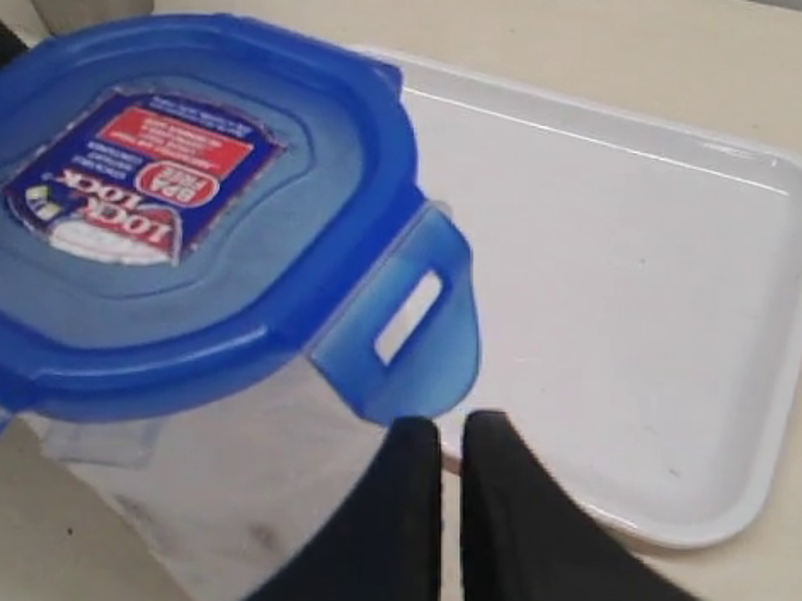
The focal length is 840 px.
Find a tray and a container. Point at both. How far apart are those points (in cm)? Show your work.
Tray: at (654, 252), depth ≈ 37.4 cm
Container: at (167, 227), depth ≈ 13.1 cm
Gap across the image ≈ 14.5 cm
Depth gap = 37.4 - 13.1 = 24.3 cm
Straight-line distance = √(gap across the image² + depth gap²) = √(14.5² + 24.3²) = 28.3 cm
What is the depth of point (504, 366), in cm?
33.6
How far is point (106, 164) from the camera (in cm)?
14.2
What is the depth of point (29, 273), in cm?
12.4
